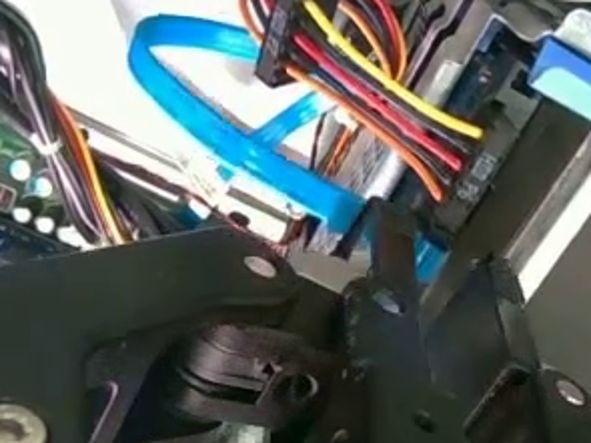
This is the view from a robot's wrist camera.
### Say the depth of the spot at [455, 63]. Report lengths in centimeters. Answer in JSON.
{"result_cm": 17}

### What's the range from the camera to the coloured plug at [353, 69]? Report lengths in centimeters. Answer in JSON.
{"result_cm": 16}

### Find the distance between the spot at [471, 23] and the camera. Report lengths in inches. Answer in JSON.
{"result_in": 7}

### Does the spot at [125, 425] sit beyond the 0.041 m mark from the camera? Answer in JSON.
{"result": true}

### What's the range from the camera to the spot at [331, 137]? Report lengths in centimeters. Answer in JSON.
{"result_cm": 26}

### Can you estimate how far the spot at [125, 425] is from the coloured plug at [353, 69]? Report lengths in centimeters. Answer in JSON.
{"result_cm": 9}

